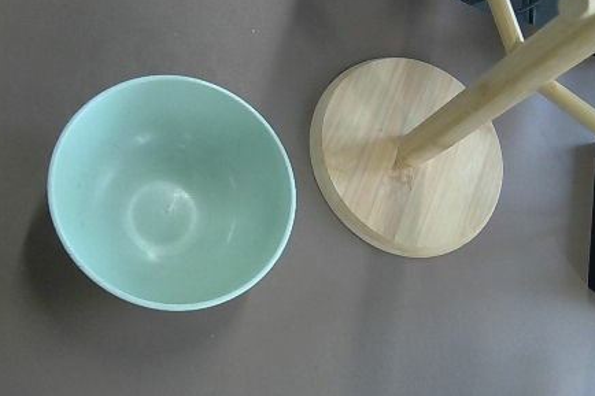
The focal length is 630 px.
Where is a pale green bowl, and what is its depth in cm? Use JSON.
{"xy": [170, 178], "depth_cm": 39.0}
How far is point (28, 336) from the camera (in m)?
0.354
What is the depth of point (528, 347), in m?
0.447
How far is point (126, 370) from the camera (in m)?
0.365
